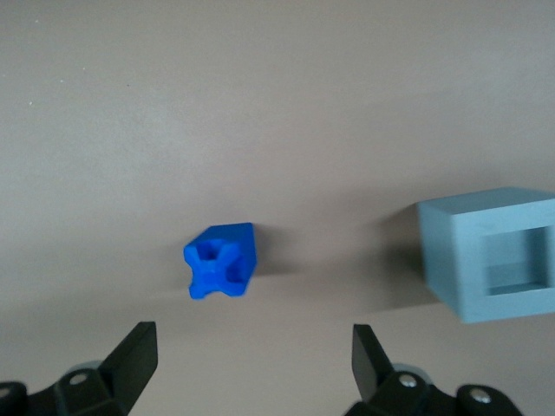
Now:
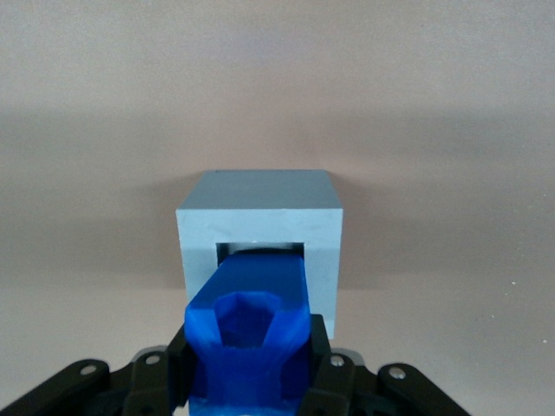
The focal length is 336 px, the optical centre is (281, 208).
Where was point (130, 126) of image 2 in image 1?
[358, 179]
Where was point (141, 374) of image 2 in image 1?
on the gripper
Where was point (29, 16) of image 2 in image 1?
[292, 118]
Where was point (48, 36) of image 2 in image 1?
[304, 128]
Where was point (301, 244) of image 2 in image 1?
[538, 230]
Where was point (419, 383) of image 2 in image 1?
on the gripper
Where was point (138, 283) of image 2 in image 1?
[363, 307]
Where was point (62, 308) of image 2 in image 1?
[298, 341]
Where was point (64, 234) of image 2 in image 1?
[305, 273]
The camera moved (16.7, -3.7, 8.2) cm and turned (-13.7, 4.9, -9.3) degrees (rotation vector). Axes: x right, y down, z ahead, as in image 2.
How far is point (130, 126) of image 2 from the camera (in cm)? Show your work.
Same point in image 1: (358, 179)
Lens distortion: small
With the camera's turn undone = (358, 179) rotated by (13.7, -4.9, 9.3) degrees = (342, 107)
Parallax in x = 342 - 130 = 212 px
Pixels from centre = 342 - 281 = 61 px
Depth = (focal length × move right - pixels from centre × move ahead) / parallax = (336 × 16.7 - 61 × 8.2) / 212 = (5611.2 - 500.2) / 212 = 5111 / 212 = 24.1 cm
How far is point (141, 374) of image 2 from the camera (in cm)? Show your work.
Same point in image 1: it moves with the camera, so can't triangulate
Depth ≈ 9.7 cm
